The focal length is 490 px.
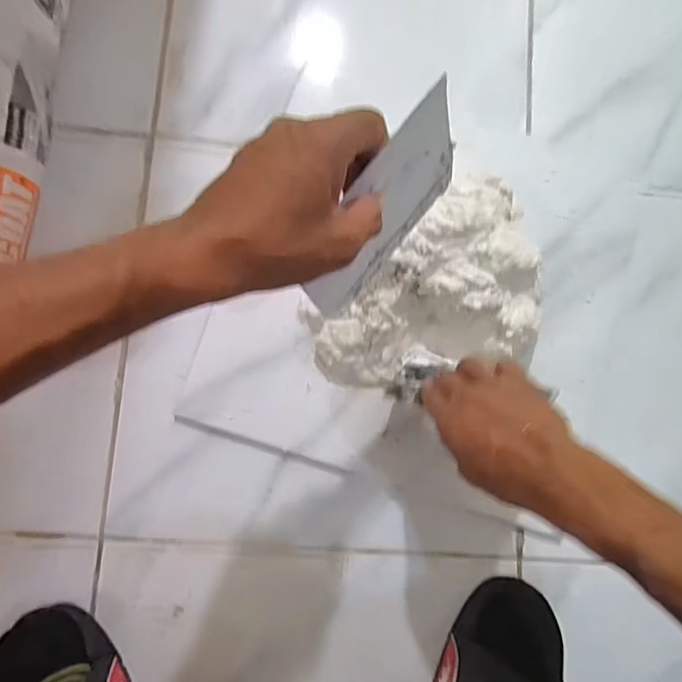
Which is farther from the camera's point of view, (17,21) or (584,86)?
(584,86)

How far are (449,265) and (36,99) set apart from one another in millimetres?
399

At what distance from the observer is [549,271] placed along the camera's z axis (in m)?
0.52

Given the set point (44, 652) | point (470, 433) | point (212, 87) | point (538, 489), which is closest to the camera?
point (538, 489)

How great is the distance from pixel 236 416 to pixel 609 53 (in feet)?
1.91

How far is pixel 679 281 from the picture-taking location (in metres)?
0.54

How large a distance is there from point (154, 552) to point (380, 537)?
0.21 metres

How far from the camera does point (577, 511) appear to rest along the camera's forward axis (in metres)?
0.29

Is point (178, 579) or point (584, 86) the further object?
point (584, 86)

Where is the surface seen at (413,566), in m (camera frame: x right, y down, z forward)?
(0.070, 0.218, 0.477)

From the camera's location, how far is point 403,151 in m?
0.30

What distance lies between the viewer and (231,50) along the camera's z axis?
0.53 meters

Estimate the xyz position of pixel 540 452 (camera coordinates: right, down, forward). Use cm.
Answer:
(12.6, 7.1, 31.3)

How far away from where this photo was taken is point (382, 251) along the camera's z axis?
352 millimetres

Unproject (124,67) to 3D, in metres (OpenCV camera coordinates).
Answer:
(-0.270, -0.340, 0.614)

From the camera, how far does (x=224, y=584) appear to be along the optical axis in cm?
46.3

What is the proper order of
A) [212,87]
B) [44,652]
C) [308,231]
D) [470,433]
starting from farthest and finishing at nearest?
1. [212,87]
2. [44,652]
3. [470,433]
4. [308,231]

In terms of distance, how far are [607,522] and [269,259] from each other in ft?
0.79

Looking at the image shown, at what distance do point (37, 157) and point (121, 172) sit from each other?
147 mm

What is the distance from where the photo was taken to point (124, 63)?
2.009ft

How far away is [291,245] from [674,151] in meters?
0.54

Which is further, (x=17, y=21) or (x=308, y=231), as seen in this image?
(x=17, y=21)

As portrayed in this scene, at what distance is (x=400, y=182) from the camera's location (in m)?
0.32
